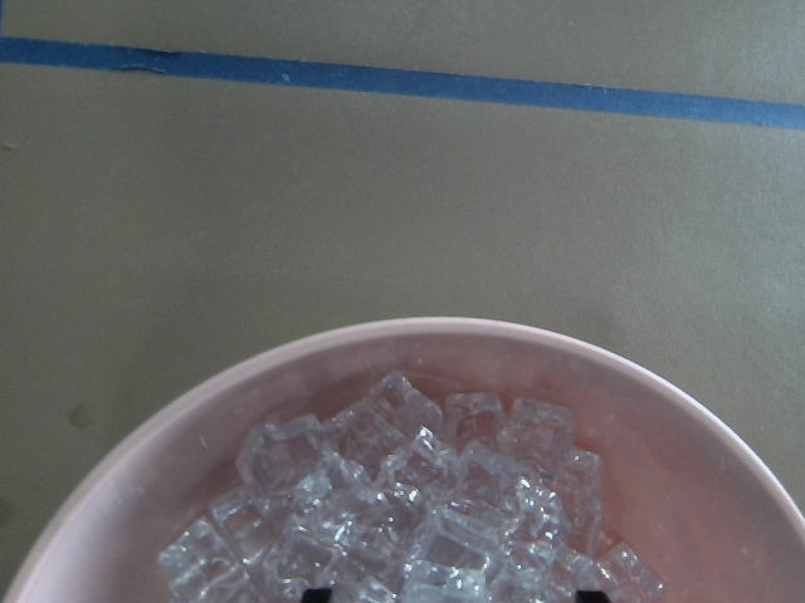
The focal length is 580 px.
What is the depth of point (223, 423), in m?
0.161
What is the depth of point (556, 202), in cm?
23.5
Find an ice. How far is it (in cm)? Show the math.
Position in the image: (473, 415)
Edge pixels: (446, 422), (504, 419)
Size in the image = √((504 - 446)² + (422 - 419)²) = 58 px
Physical size ≈ 1.9 cm
Distance from the camera = focal length · physical size / size in the image = 580 · 1.9 / 58 = 19.0 cm
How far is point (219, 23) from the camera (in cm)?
22.8
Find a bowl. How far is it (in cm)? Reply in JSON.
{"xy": [702, 511], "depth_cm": 16.3}
